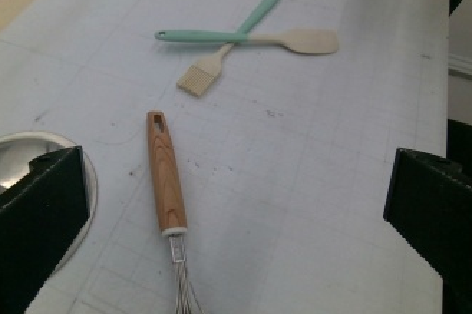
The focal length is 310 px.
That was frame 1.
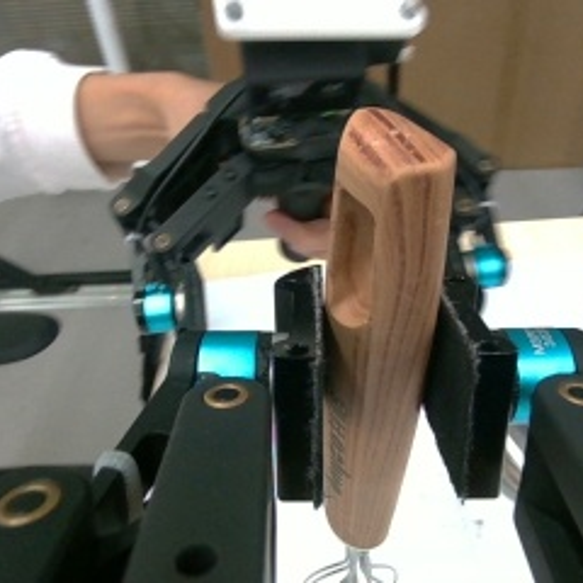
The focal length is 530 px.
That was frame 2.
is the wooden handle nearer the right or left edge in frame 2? right
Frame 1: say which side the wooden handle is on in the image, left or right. left
